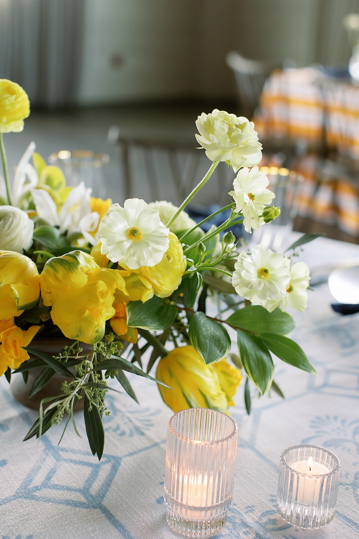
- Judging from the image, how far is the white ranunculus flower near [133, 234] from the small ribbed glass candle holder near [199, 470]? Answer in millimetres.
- A straight line from the white ranunculus flower near [133, 234] to the small ribbed glass candle holder near [199, 470] would be 206 millimetres long.
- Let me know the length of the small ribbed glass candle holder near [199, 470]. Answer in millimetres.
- Lengthwise, the small ribbed glass candle holder near [199, 470] comes in at around 111 millimetres.
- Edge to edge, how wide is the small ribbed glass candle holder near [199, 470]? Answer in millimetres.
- A grasp on the small ribbed glass candle holder near [199, 470] requires a jaw opening of about 59 millimetres.
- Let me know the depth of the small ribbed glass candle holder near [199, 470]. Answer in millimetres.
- The depth at the small ribbed glass candle holder near [199, 470] is 714 millimetres.
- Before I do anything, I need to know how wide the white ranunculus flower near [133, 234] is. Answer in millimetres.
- The real-world width of the white ranunculus flower near [133, 234] is close to 58 millimetres.
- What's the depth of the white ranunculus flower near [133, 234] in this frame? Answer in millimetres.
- Seen from the camera, the white ranunculus flower near [133, 234] lies at a depth of 696 millimetres.
